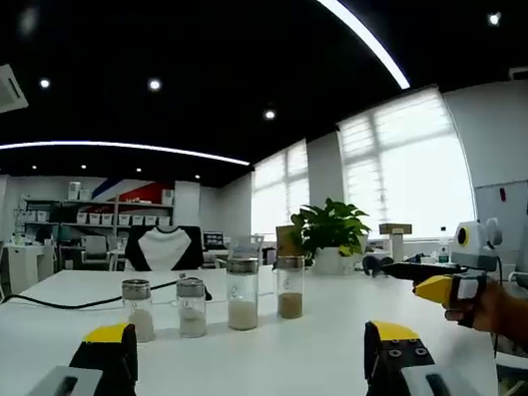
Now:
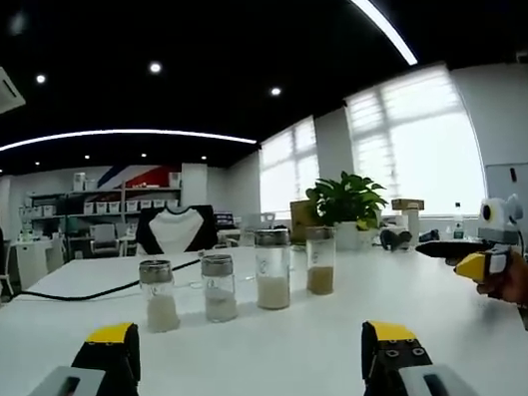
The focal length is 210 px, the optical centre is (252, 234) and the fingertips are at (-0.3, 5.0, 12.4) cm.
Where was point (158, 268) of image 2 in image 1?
[138, 287]
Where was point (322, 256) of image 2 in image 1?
[293, 283]
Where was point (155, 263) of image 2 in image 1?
[135, 283]
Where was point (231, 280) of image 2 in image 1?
[202, 302]
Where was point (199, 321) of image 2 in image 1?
[173, 336]
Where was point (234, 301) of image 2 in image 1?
[204, 321]
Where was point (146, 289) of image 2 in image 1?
[128, 304]
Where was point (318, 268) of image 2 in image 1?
[288, 294]
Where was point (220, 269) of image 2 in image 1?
[193, 292]
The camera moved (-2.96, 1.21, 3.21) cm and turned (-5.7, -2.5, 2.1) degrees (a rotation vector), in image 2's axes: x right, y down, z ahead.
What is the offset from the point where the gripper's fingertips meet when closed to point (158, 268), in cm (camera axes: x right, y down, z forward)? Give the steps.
In image 1: (138, 287)
Lens distortion: too large to triangulate
Depth by eye ~ 23.2 cm
Right of the camera ~ -11.2 cm
Down from the camera ~ 4.2 cm
Offset = (right, down, depth) - fingertips = (-11.2, 4.2, 23.2) - (-0.3, 5.0, 12.4) = (-10.9, -0.8, 10.8) cm
Between the fingers? no
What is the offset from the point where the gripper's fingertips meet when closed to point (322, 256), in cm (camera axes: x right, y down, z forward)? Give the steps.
In image 1: (293, 283)
Lens distortion: too large to triangulate
Depth by eye ~ 35.7 cm
Right of the camera ~ 12.5 cm
Down from the camera ~ 4.1 cm
Offset = (right, down, depth) - fingertips = (12.5, 4.1, 35.7) - (-0.3, 5.0, 12.4) = (12.8, -0.9, 23.3) cm
Between the fingers? no
